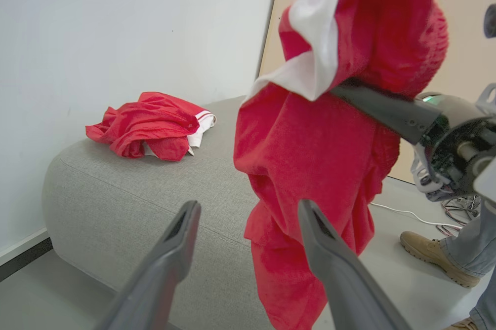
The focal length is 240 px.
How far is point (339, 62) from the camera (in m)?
0.115
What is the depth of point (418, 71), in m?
0.129
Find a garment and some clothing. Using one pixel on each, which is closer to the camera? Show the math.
Garment: pixel (316, 153), depth ~ 15.9 cm
Clothing: pixel (151, 127), depth ~ 39.2 cm
Depths: 15.9 < 39.2
Closer: garment
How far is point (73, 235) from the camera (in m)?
0.432
